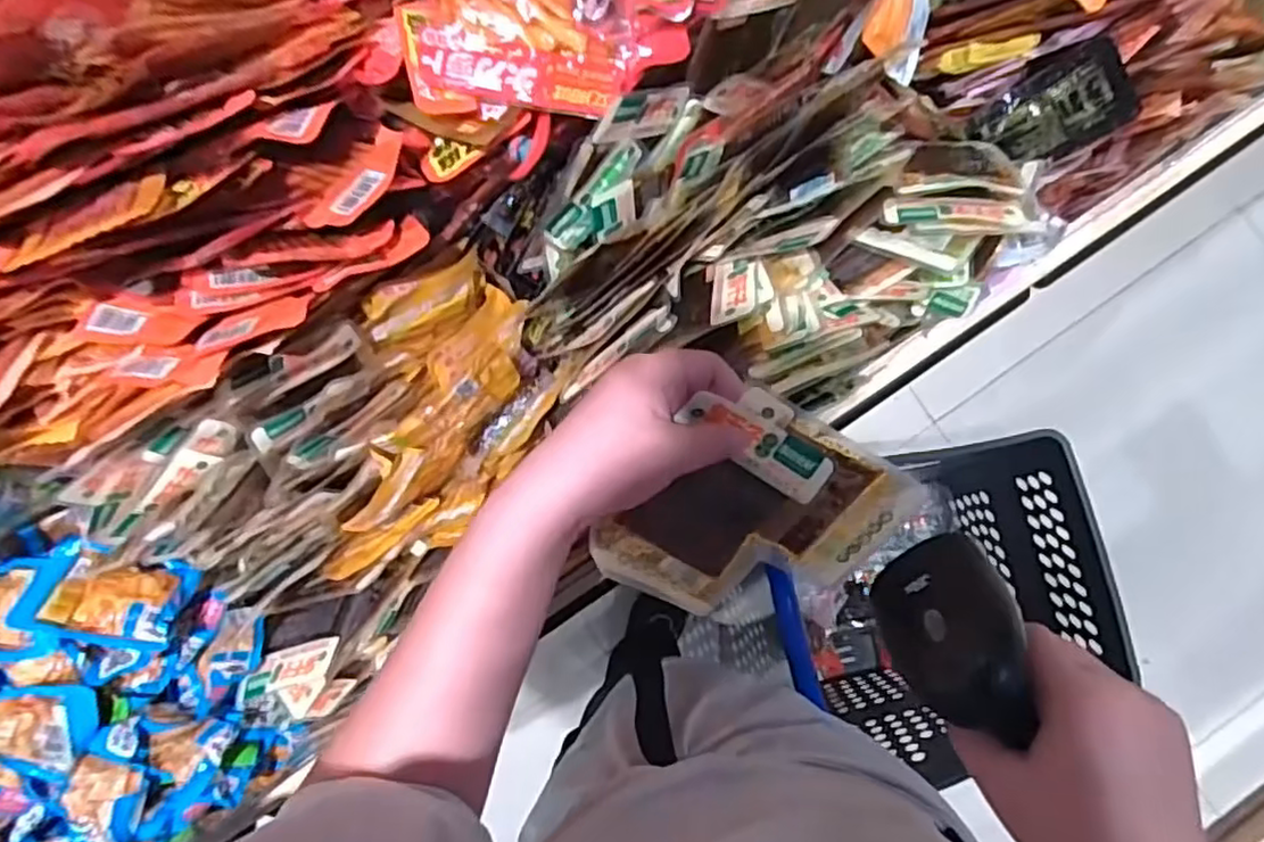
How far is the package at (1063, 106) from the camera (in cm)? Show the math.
Opposite edges: (969, 139), (1124, 63)
Real size ~ 13.6 cm
Apparent size = sqrt((1124 - 969)**2 + (139 - 63)**2) = 173 px
Focal length ~ 750 px
Depth = focal length * real size / apparent size = 750 * 13.6 / 173 = 59.0 cm
